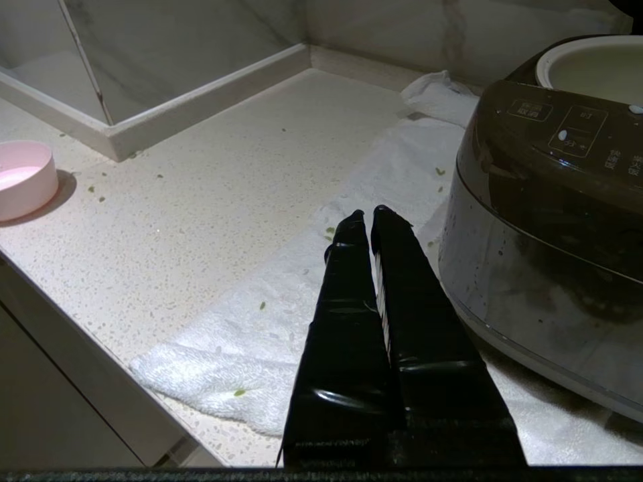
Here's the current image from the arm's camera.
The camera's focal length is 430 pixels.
As for the point at (74, 347) and the cooker @ (613, 221), the farther away is the point at (74, 347).
The vector from the point at (57, 353) to the cooker @ (613, 221) has a length of 740 mm.
Going straight from the point at (594, 336) to the point at (564, 47) covers 271 mm.
Of the point at (270, 385) and the point at (57, 353), the one with the larger depth is the point at (57, 353).
The camera depth at the point at (594, 336) is 230 mm.
The estimated depth of the point at (157, 310) from the camera is 403 mm.
